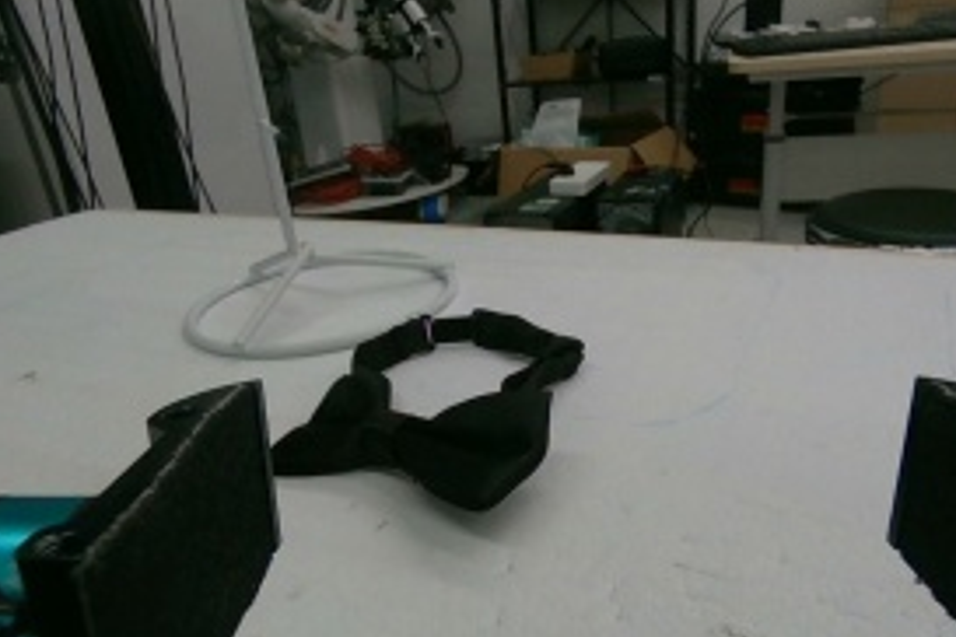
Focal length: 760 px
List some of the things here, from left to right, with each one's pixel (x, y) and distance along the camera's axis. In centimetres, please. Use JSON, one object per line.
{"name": "black bow tie", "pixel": [478, 453], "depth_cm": 21.5}
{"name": "cardboard box", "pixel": [541, 68], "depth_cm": 319.8}
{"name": "cardboard box", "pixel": [628, 141], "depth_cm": 281.3}

